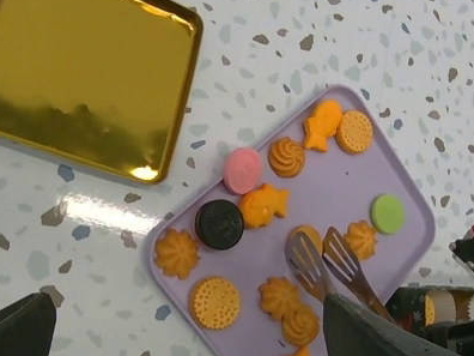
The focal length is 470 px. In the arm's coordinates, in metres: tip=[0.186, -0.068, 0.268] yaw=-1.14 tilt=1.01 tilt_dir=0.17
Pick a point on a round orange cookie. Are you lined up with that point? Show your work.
Round orange cookie: at (354, 132)
Where the gripper would land, going straight down: (76, 290)
Gap right in the picture ≈ 0.285 m
Gap up in the picture ≈ 0.167 m
Picture right, in the arm's axes = (cos(yaw), sin(yaw)) = (cos(-1.14), sin(-1.14)) = (0.418, -0.909)
Picture up, in the arm's axes = (-sin(yaw), cos(yaw)) = (0.909, 0.418)
Move = gap right × picture right + gap up × picture up = 0.285 × (0.418, -0.909) + 0.167 × (0.909, 0.418) = (0.271, -0.189) m
Goal = tip + move = (0.186, -0.068) + (0.271, -0.189) = (0.457, -0.257) m
Length of the move = √(0.271² + (-0.189)²) = 0.330 m
Lined up (within 0.02 m)? 0.330 ≥ 0.02, so no
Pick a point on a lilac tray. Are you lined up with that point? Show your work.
Lilac tray: at (336, 187)
Where the gripper would land, going straight down: (76, 290)
Gap right in the picture ≈ 0.267 m
Gap up in the picture ≈ 0.107 m
Picture right, in the arm's axes = (cos(yaw), sin(yaw)) = (cos(-1.14), sin(-1.14)) = (0.418, -0.909)
Picture up, in the arm's axes = (-sin(yaw), cos(yaw)) = (0.909, 0.418)
Move = gap right × picture right + gap up × picture up = 0.267 × (0.418, -0.909) + 0.107 × (0.909, 0.418) = (0.209, -0.198) m
Goal = tip + move = (0.186, -0.068) + (0.209, -0.198) = (0.395, -0.266) m
Length of the move = √(0.209² + (-0.198)²) = 0.288 m
Lined up (within 0.02 m)? 0.288 ≥ 0.02, so no
